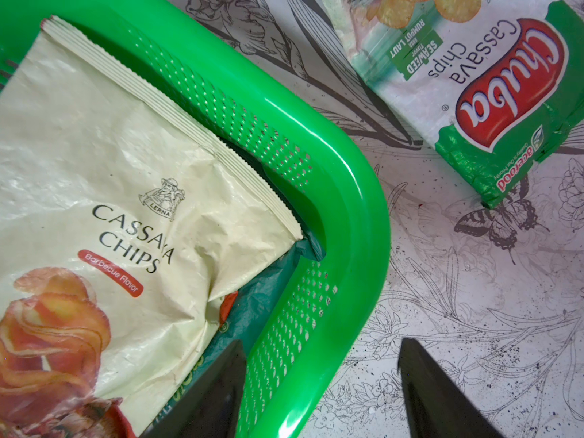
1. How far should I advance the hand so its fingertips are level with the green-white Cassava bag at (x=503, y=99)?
17.0 cm
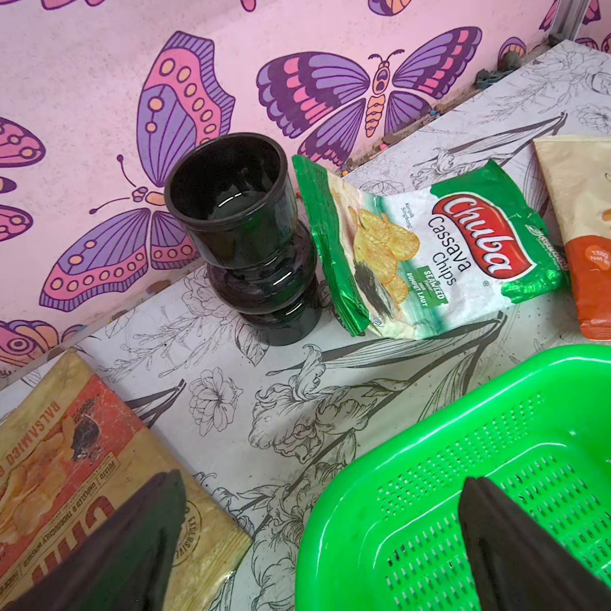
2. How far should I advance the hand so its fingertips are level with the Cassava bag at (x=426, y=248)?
31.9 cm
